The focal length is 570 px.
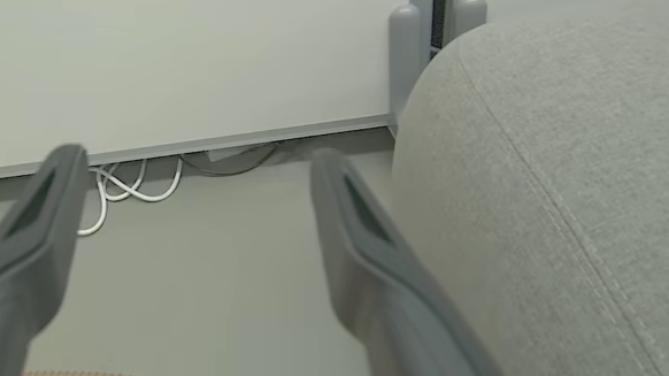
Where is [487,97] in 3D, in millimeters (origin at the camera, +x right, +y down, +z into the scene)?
(96, -59, 388)

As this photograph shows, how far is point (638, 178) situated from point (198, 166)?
26.70 inches

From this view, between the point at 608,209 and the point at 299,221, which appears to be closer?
the point at 608,209

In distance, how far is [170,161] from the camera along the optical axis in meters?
0.89

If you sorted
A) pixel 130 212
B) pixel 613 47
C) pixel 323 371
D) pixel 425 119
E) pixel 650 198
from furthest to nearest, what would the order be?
pixel 130 212
pixel 323 371
pixel 425 119
pixel 613 47
pixel 650 198

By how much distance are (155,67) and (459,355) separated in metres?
0.71

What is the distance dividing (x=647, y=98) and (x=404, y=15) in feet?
1.44

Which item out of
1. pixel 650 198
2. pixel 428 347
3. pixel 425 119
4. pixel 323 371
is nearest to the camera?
pixel 428 347

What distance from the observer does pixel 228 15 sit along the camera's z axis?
68.8cm

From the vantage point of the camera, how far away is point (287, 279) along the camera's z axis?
27.83 inches

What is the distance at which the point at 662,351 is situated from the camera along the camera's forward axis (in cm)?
24.1

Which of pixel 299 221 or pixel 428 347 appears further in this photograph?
pixel 299 221

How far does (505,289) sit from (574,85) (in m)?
0.13

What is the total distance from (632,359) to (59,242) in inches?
9.14

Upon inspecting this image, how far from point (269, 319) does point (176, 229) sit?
203 millimetres

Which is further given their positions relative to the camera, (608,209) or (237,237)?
(237,237)

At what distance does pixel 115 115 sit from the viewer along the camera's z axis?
0.75 metres

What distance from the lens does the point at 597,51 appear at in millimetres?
383

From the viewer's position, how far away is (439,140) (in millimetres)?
412

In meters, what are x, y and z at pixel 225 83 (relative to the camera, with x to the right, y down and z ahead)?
(-0.148, -0.143, 0.748)

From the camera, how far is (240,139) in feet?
2.66

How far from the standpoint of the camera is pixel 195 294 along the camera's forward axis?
2.255ft

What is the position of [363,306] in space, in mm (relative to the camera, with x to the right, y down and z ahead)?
(4, 17, 86)
